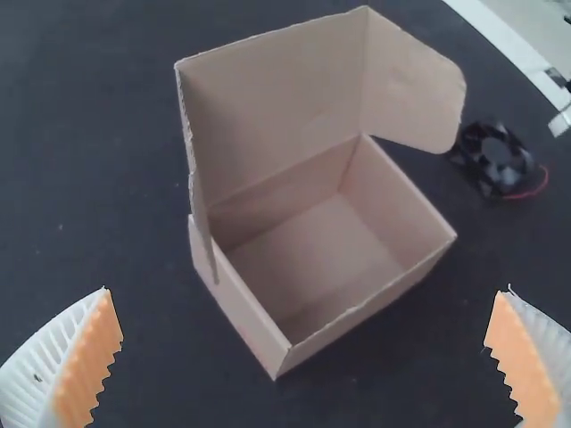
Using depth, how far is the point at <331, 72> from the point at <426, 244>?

17.0 cm.

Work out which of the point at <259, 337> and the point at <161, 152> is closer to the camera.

The point at <259, 337>.

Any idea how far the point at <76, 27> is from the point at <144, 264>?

41.1 cm.

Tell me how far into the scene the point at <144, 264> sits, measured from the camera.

42.4 cm.

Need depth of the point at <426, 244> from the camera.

41.8 cm.

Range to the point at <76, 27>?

58.9 cm.

